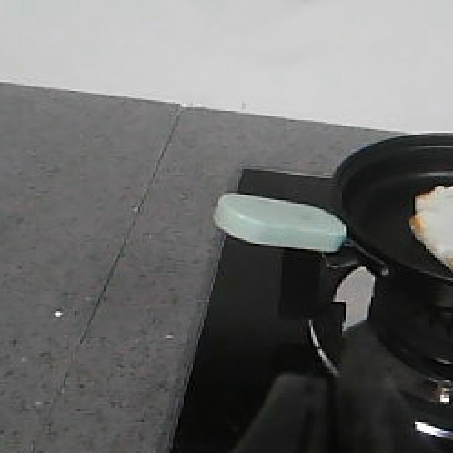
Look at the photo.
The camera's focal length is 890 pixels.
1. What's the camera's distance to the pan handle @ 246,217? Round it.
approximately 38 centimetres
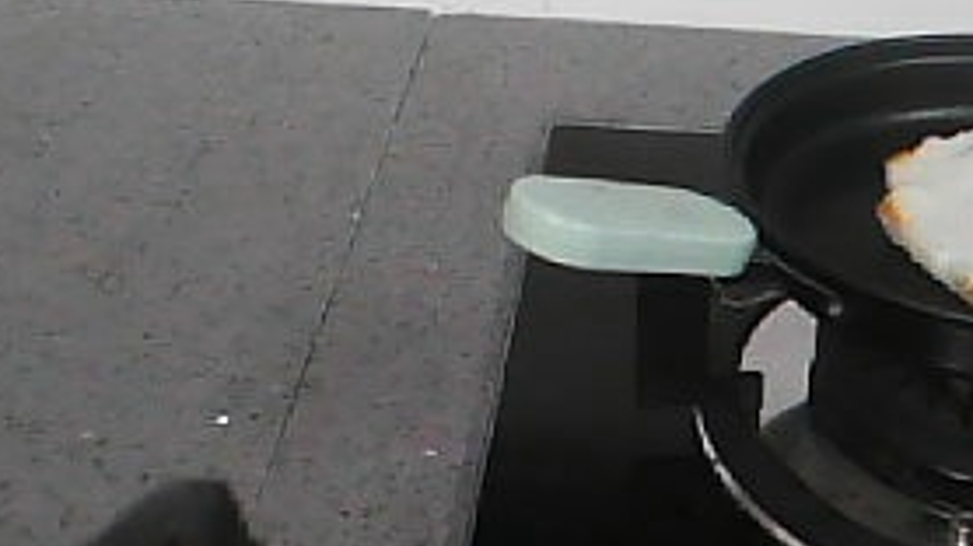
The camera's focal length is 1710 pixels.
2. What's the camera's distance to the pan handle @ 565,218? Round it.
approximately 38 centimetres
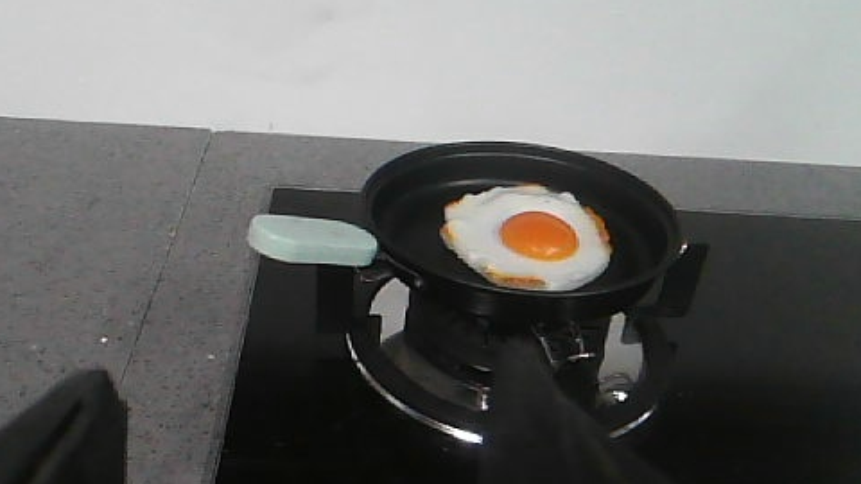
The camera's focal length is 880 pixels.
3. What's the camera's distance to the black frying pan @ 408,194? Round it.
approximately 50 centimetres
